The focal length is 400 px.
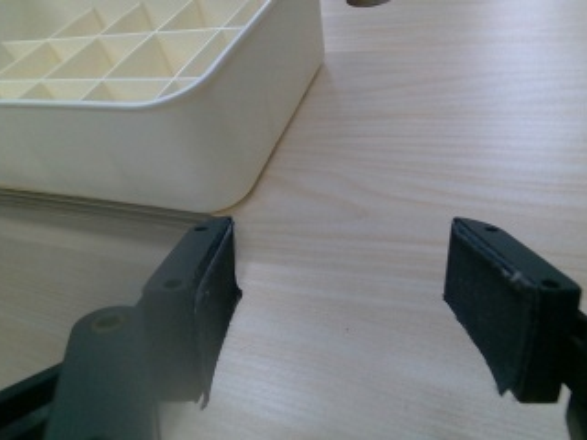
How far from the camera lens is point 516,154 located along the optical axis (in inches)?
8.16

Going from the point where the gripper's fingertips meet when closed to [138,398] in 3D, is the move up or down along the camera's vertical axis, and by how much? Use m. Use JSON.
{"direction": "down", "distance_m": 0.017}

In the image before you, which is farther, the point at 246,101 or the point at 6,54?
the point at 6,54

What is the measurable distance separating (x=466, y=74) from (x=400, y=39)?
7.4 cm

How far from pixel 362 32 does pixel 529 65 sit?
13.7 centimetres

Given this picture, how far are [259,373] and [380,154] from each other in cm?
13.7

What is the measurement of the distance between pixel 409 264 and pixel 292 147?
112 mm

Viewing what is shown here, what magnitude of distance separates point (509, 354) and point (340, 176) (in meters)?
0.160

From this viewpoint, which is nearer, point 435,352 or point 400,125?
point 435,352

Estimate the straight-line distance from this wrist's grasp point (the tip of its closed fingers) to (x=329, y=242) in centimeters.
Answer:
8.5

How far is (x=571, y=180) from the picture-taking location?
7.44 inches

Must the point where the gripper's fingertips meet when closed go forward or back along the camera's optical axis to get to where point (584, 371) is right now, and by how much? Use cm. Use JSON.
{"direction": "back", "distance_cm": 4.7}

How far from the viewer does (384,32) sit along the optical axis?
326 mm

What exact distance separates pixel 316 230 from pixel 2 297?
6.78 inches

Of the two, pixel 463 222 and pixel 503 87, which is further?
pixel 503 87

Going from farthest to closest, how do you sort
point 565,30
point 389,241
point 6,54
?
point 6,54
point 565,30
point 389,241

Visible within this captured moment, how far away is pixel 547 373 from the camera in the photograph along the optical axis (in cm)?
7.1

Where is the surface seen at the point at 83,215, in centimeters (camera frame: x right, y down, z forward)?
(-12.8, -0.3, 24.7)

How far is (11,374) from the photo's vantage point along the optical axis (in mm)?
184

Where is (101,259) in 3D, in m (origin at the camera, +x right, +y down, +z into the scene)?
(-0.105, 0.022, 0.220)

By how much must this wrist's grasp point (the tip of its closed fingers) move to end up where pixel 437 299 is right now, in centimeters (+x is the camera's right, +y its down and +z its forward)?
(4.7, 2.7, 5.1)

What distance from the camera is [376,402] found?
14.2cm

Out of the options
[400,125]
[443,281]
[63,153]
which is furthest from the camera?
[400,125]

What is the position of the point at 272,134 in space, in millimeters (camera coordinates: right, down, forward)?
(-12, -51, 239)

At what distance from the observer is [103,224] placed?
23.9cm

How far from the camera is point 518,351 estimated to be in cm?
7.1

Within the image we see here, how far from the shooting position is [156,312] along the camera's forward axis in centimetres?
7.0
